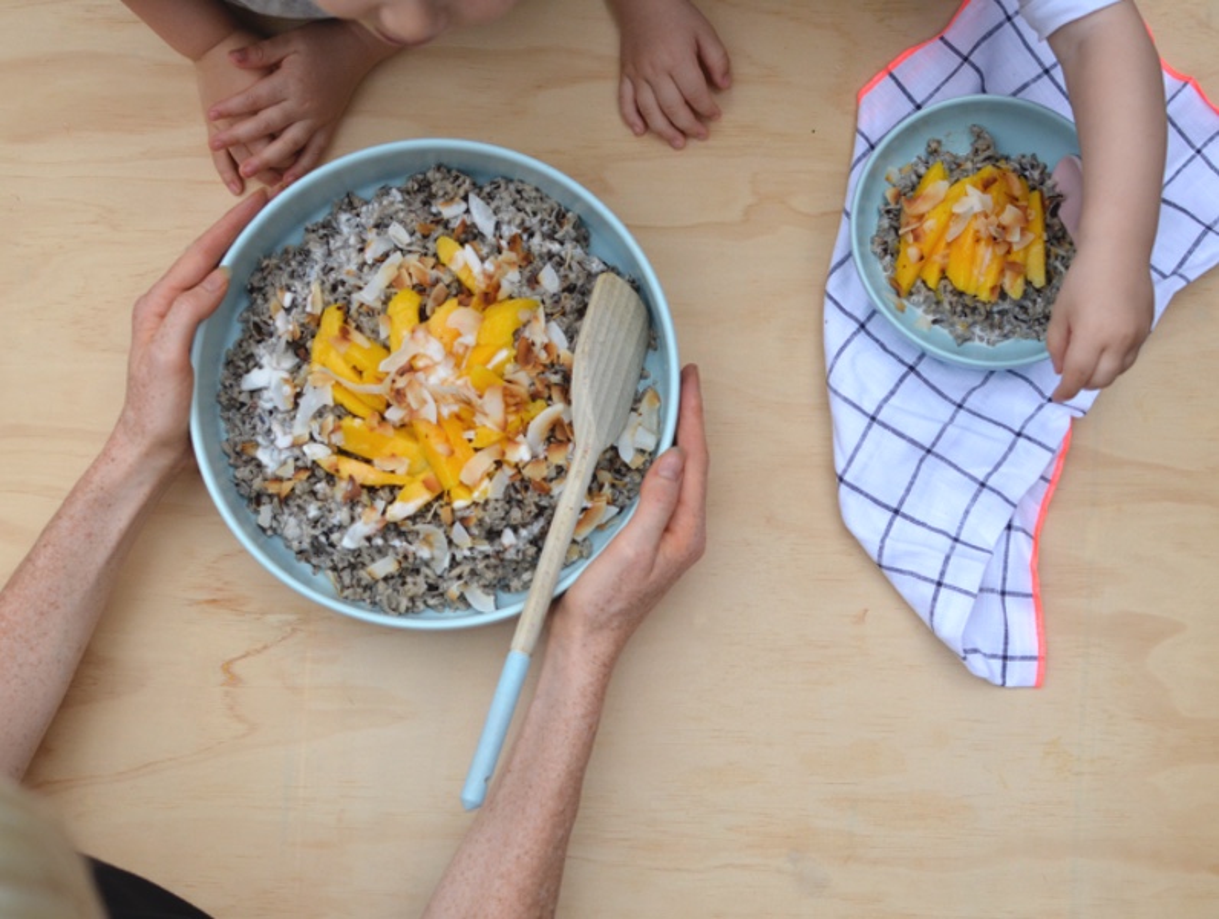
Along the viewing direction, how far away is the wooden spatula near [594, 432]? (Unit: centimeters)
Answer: The wooden spatula near [594, 432] sits about 90.6 centimeters away.
